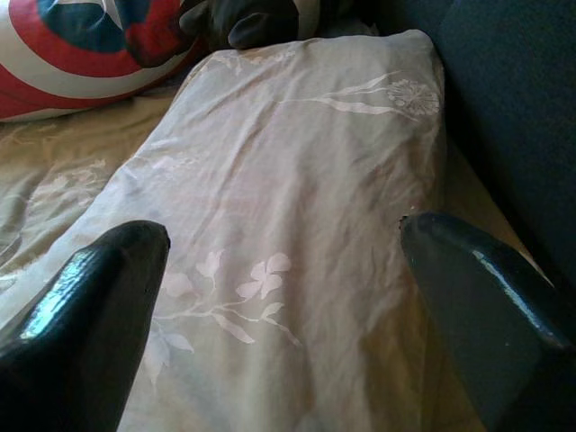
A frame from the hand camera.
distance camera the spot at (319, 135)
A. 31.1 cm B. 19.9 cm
A. 31.1 cm

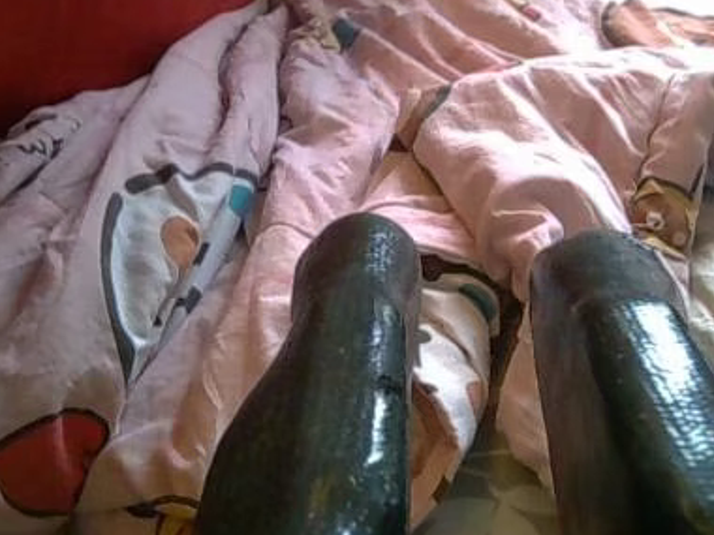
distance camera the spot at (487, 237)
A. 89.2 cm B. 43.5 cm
B. 43.5 cm

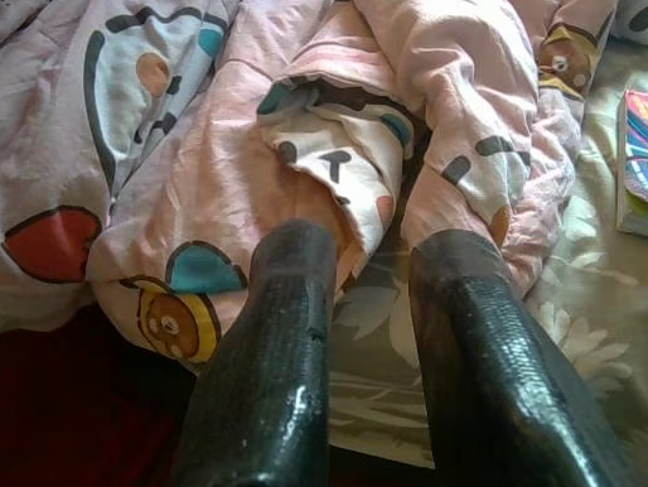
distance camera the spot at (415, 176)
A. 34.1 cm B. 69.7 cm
A. 34.1 cm

